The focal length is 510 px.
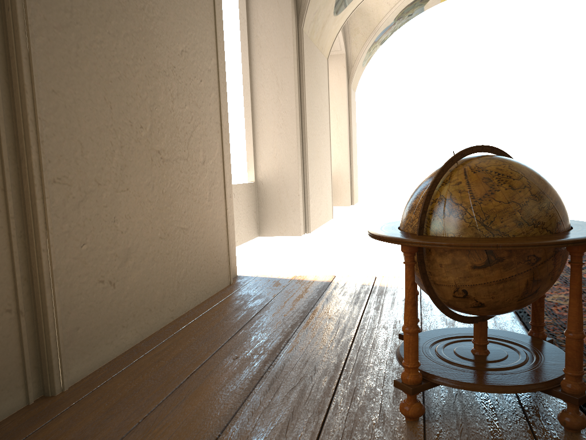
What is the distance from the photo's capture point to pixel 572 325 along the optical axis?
2.46m

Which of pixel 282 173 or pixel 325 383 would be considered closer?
pixel 325 383

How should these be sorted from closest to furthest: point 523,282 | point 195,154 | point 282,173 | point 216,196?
1. point 523,282
2. point 195,154
3. point 216,196
4. point 282,173

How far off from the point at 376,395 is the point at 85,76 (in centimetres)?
287

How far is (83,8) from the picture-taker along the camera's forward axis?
352cm

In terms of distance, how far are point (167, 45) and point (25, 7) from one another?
5.95 ft

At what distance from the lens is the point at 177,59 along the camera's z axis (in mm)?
4890

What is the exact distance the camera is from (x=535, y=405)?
281 centimetres

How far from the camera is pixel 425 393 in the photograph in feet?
9.86

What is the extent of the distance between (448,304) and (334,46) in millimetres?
15881

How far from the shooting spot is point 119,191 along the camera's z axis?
3.91 m

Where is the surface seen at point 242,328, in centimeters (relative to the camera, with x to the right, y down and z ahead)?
(-44, 85, 441)

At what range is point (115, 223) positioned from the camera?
3.86 metres

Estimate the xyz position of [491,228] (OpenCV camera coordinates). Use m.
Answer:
(0.97, -0.01, 2.47)

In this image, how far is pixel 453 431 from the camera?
101 inches

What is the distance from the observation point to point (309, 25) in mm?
10792

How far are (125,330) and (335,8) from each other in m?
10.3

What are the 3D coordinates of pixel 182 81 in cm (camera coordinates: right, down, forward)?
(-109, -147, 500)

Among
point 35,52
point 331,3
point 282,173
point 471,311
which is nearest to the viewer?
point 471,311

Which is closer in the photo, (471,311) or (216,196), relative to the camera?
(471,311)

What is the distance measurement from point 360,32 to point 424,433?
16.4m

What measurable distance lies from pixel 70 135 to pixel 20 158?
417mm

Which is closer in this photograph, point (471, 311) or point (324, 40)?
point (471, 311)
